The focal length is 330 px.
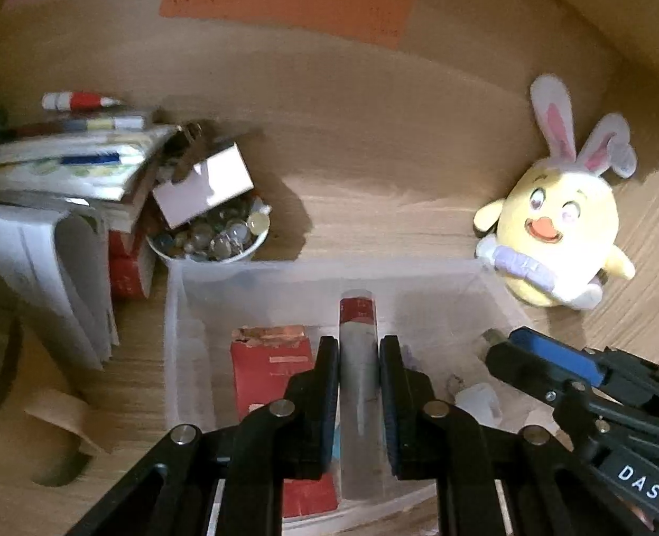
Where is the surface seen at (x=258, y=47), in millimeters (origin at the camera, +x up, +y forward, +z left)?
(178, 217, 63)

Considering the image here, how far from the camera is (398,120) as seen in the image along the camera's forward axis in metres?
0.29

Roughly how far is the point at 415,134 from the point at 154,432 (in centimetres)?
35.0

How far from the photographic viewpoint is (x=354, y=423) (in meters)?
0.10

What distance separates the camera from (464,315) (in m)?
0.31

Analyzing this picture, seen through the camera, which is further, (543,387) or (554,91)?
(554,91)

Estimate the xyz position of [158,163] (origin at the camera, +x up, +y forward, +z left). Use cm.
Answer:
(8.1, 22.1, 13.6)

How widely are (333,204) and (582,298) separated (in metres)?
0.30

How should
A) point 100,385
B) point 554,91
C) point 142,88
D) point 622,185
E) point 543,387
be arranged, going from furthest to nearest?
point 622,185
point 554,91
point 142,88
point 100,385
point 543,387

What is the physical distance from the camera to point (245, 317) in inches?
9.35

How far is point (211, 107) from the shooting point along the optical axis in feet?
0.80

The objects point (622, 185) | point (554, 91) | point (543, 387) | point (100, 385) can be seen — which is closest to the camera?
point (543, 387)

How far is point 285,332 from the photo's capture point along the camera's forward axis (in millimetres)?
226

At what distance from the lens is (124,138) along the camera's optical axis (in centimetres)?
16.2

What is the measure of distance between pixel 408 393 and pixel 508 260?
0.955 feet

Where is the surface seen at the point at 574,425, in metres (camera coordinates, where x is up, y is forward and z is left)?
(-0.062, 0.087, -0.092)

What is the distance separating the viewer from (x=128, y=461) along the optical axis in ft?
0.51

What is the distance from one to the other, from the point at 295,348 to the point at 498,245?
10.74 inches

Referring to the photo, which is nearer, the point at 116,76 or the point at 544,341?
the point at 544,341

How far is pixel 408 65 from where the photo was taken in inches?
9.88

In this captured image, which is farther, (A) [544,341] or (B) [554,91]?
(B) [554,91]

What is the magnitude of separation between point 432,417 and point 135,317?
25.0 cm

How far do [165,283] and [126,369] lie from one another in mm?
91
